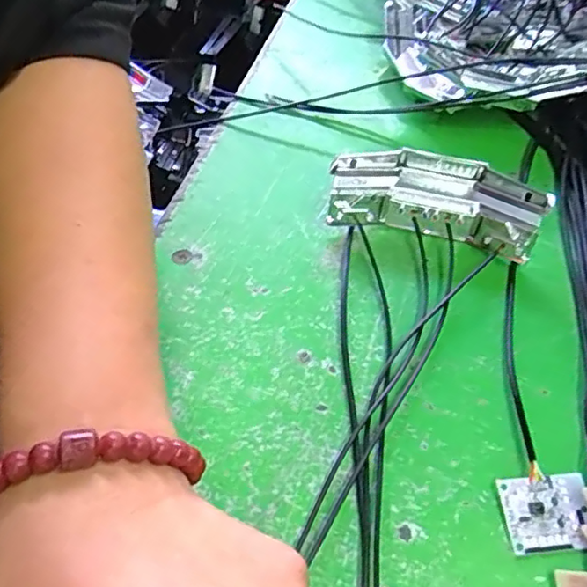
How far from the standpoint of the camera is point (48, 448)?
16.2cm

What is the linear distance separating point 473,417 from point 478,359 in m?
0.03

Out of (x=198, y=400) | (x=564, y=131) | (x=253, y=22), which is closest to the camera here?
(x=198, y=400)

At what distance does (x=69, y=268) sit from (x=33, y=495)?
0.245 ft

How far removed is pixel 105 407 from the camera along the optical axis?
0.18 meters

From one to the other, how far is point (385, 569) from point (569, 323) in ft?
0.45

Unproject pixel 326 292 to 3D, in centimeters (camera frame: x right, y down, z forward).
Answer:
(1.5, 0.0, 27.0)

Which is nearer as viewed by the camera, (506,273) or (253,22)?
(506,273)

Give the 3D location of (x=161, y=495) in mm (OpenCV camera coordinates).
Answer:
(-38, 57, 170)

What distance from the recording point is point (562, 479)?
0.22 meters

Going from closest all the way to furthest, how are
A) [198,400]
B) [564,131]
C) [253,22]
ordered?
[198,400] → [564,131] → [253,22]

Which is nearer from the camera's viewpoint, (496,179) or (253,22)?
(496,179)

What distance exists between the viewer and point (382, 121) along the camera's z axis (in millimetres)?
342

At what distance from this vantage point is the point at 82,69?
237 mm

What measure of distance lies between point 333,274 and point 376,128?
0.11m

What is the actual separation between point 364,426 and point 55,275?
12.4cm

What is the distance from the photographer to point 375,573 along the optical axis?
0.661 ft

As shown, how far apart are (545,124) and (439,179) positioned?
10.0 centimetres

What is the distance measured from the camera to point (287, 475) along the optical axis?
0.722 ft

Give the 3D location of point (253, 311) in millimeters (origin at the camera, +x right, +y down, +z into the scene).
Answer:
(-18, 8, 264)

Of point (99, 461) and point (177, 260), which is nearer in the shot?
point (99, 461)

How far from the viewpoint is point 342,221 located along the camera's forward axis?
0.948 ft

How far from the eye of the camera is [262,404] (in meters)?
0.24
